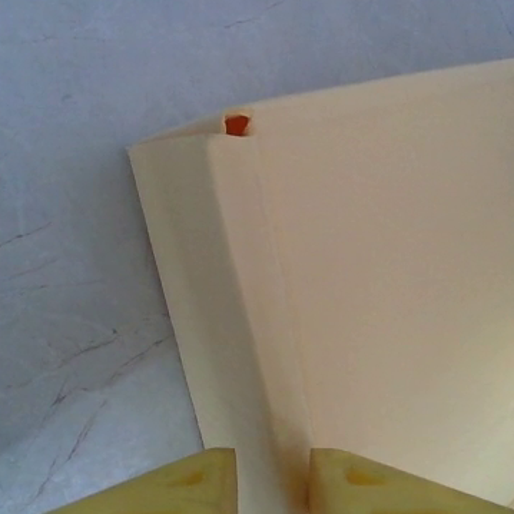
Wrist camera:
Estimate the distance between the fingertips and the paper box located at column 463, row 279. Use centimeters.
Answer: roughly 5 cm
